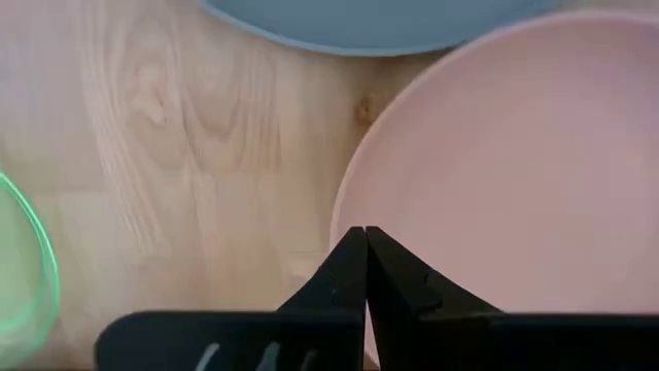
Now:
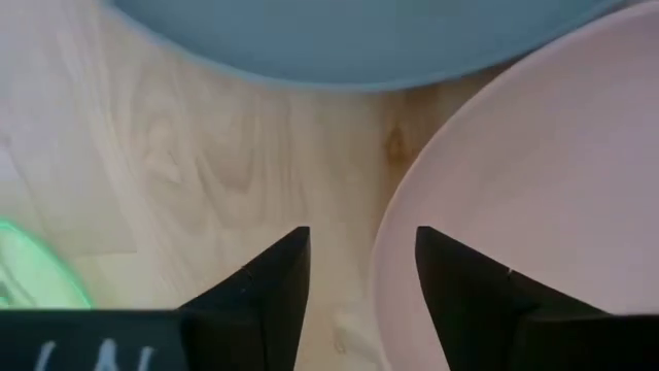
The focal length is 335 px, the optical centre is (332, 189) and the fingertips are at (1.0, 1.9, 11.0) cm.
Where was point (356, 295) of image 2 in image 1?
[314, 245]
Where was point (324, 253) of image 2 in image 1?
[290, 203]
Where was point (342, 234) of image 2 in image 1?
[308, 186]
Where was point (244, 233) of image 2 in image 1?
[219, 178]
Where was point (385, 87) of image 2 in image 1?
[360, 52]
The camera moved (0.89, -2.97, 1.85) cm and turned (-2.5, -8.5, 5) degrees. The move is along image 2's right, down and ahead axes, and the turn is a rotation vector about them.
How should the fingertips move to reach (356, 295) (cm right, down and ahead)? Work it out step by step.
Same point in image 1: (314, 245)
Lens distortion: small
Without the rotation = (314, 245) rotated by (2.5, 8.5, -5) degrees = (368, 229)
Disparity in y = 229 - 295 = -66 px
Pixels from centre = 229 - 189 = 40 px
Depth = (focal length · move down - pixels from centre · move ahead) / disparity = (335 · (-2.97) - 40 · 1.85) / (-66) = (-994.95 - 74) / (-66) = -1068.95 / (-66) = 16.2 cm
Right of the camera = (x - centre x) · depth / focal length = (356 - 332) · 16.2 / 335 = 1.2 cm
Down from the camera = (y - centre y) · depth / focal length = (295 - 189) · 16.2 / 335 = 5.1 cm
From the fingertips = (right, down, depth) - fingertips = (1.2, 5.1, 16.2) - (1.0, 1.9, 11.0) = (0.2, 3.2, 5.2) cm
Would closing now pinch that exact spot? no
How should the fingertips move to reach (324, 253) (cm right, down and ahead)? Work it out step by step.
Same point in image 1: (290, 203)
Lens distortion: small
Without the rotation = (290, 203) rotated by (2.5, 8.5, -5) degrees = (341, 190)
Disparity in y = 190 - 253 = -63 px
Pixels from centre = 190 - 189 = 1 px
Depth = (focal length · move down - pixels from centre · move ahead) / disparity = (335 · (-2.97) - 1 · 1.85) / (-63) = (-994.95 - 1.85) / (-63) = -996.8 / (-63) = 15.8 cm
Right of the camera = (x - centre x) · depth / focal length = (324 - 332) · 15.8 / 335 = -0.4 cm
Down from the camera = (y - centre y) · depth / focal length = (253 - 189) · 15.8 / 335 = 3.0 cm
From the fingertips = (right, down, depth) - fingertips = (-0.4, 3.0, 15.8) - (1.0, 1.9, 11.0) = (-1.4, 1.1, 4.8) cm
Would closing now pinch that exact spot? no
